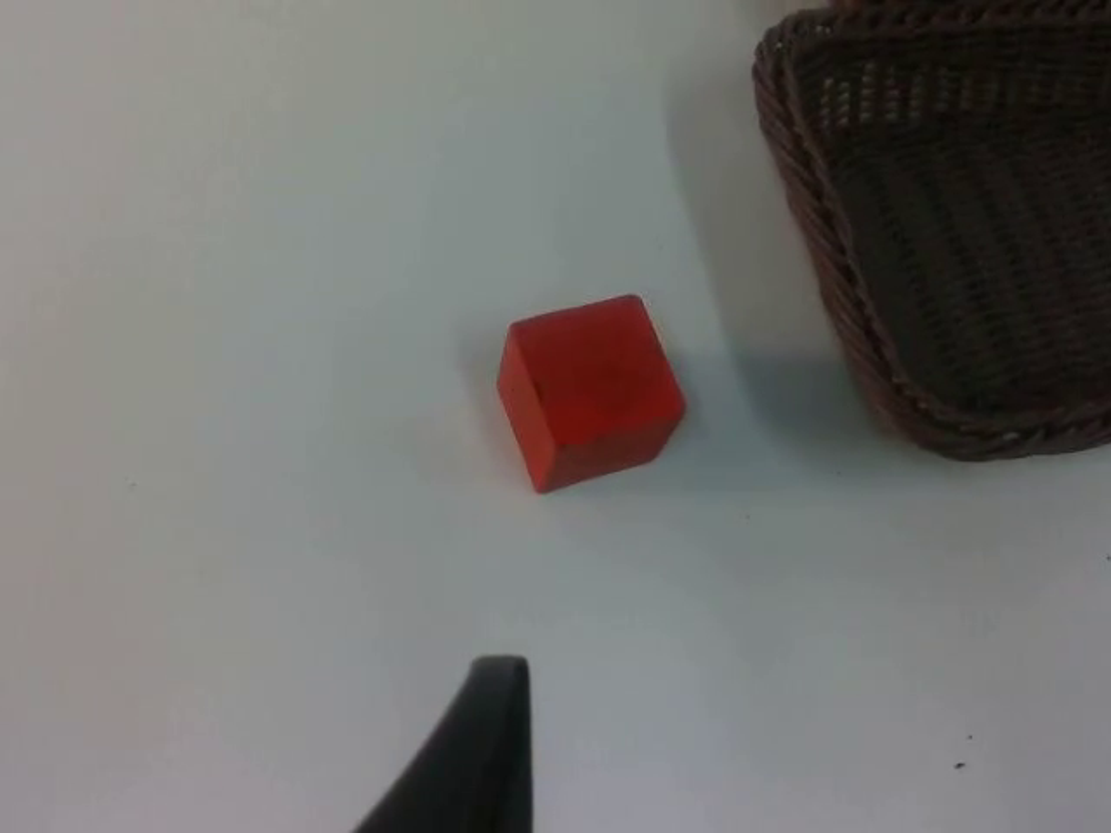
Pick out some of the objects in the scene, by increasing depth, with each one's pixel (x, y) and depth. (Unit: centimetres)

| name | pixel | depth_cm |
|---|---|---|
| red cube | [587, 391] | 35.9 |
| brown wicker basket | [945, 169] | 46.6 |

